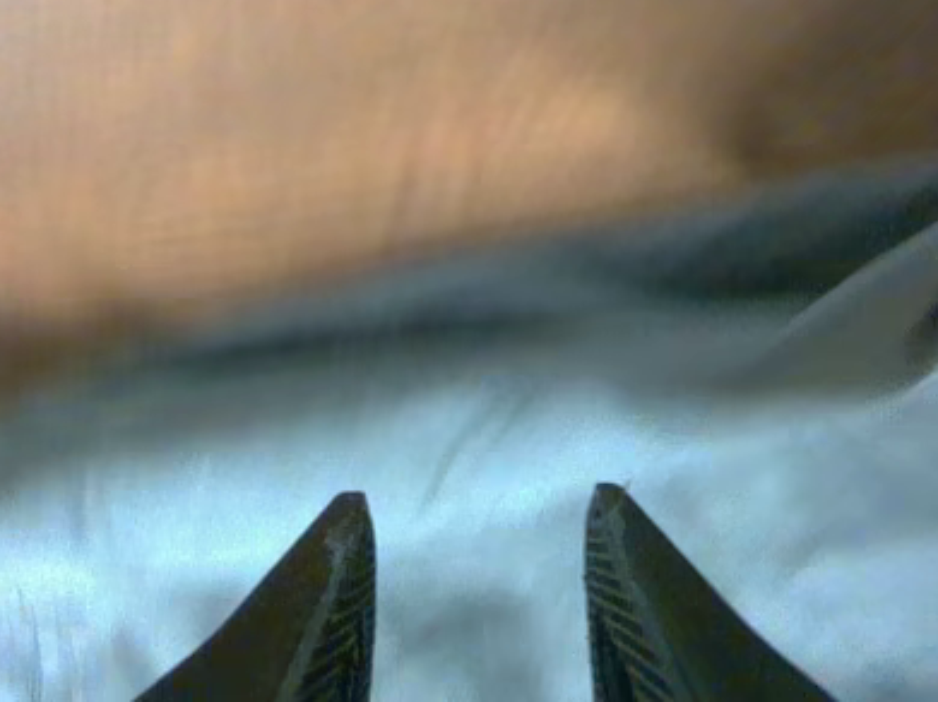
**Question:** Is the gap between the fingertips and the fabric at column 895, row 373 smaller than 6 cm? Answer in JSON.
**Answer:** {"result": false}

